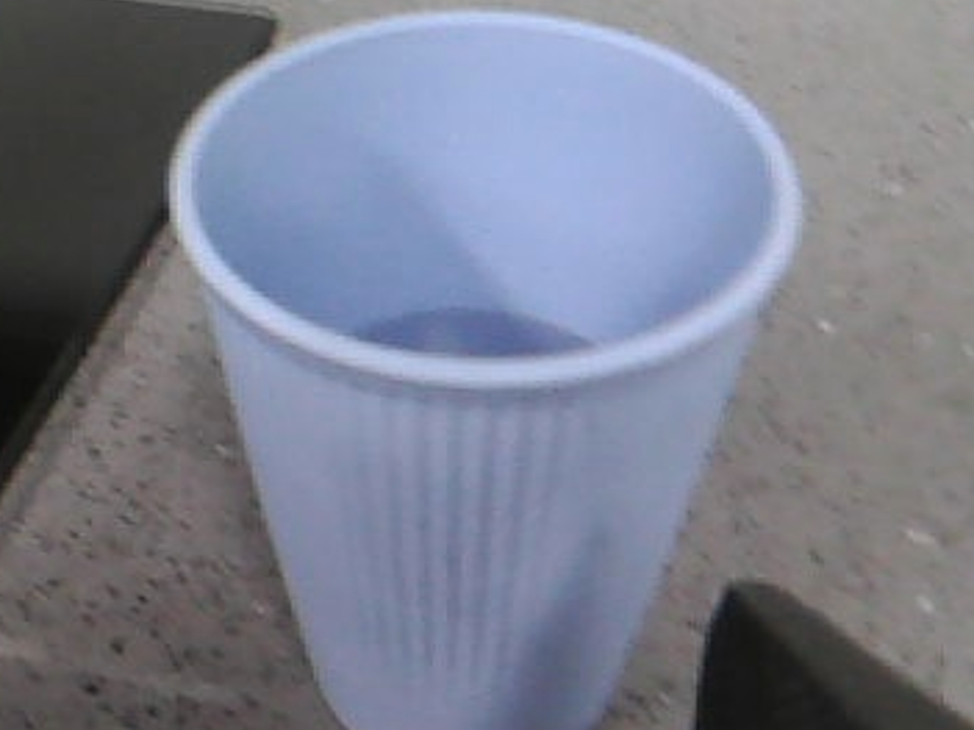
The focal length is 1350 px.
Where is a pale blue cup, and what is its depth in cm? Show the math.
Position in the image: (489, 242)
Edges: (428, 16), (625, 652)
Size in pixels = √((625 − 428)² + (652 − 16)²) = 666 px
Real size ≈ 10.7 cm
Depth = focal length × real size / size in pixels = 1350 × 10.7 / 666 = 21.7 cm
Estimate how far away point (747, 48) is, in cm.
41.0
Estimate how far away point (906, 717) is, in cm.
9.0
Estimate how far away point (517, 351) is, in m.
0.239
